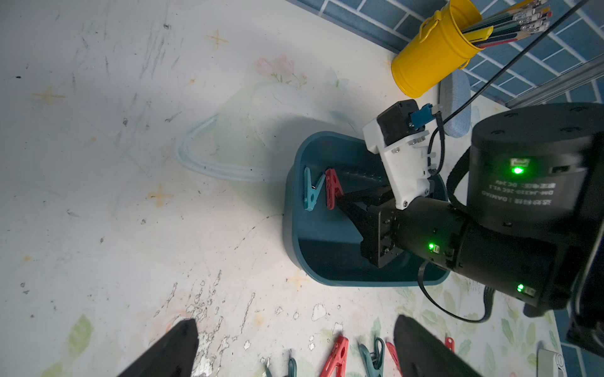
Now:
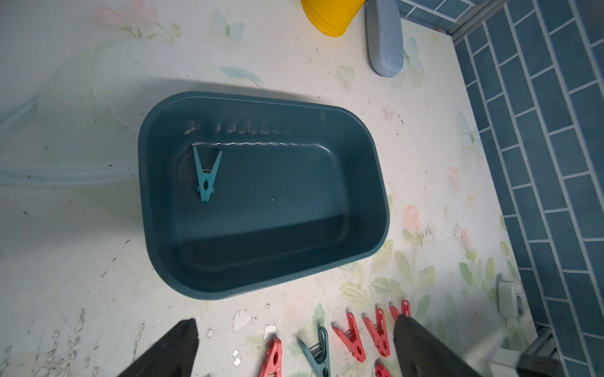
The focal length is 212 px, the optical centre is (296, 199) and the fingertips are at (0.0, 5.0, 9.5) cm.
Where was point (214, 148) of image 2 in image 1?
[321, 171]
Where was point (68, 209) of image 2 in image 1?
[222, 195]
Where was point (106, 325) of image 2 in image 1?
[232, 287]
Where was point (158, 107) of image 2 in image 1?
[308, 139]
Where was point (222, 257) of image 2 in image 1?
[313, 257]
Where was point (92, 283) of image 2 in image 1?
[228, 252]
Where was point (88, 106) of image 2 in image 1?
[244, 125]
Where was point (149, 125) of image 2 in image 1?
[302, 150]
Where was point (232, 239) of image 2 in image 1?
[322, 244]
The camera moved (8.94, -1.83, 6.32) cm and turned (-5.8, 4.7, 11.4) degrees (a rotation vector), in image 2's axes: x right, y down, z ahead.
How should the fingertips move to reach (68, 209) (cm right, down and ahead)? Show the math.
Match in image 1: (222, 195)
Lens distortion: small
Without the rotation = (222, 195) rotated by (5.8, -4.7, -11.4) degrees = (200, 190)
Shift in x = 200 - 68 = 132 px
Pixels from centre = 200 - 296 = -96 px
Depth = (focal length * move right - pixels from centre * move ahead) / shift = (212 * 8.94 - (-96) * 6.32) / 132 = (1895.28 - (-606.72)) / 132 = 2502 / 132 = 19.0 cm
Right of the camera = (x - centre x) * depth / focal length = (68 - 296) * 19.0 / 212 = -20.4 cm
Down from the camera = (y - centre y) * depth / focal length = (209 - 199) * 19.0 / 212 = 0.9 cm
Offset = (right, down, depth) - fingertips = (-20.4, 0.9, 19.0) - (0.0, 5.0, 9.5) = (-20.4, -4.1, 9.5) cm
Between the fingers? no
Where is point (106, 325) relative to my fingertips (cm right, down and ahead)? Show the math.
Match in image 1: (232, 287)
Lens distortion: small
Without the rotation = (232, 287) rotated by (5.8, -4.7, -11.4) degrees = (232, 277)
Shift in x = 232 - 106 = 126 px
Pixels from centre = 232 - 296 = -64 px
Depth = (focal length * move right - pixels from centre * move ahead) / shift = (212 * 8.94 - (-64) * 6.32) / 126 = (1895.28 - (-404.48)) / 126 = 2299.76 / 126 = 18.3 cm
Right of the camera ~ -16.4 cm
Down from the camera ~ 10.2 cm
Offset = (right, down, depth) - fingertips = (-16.4, 10.2, 18.3) - (0.0, 5.0, 9.5) = (-16.4, 5.2, 8.8) cm
Between the fingers? no
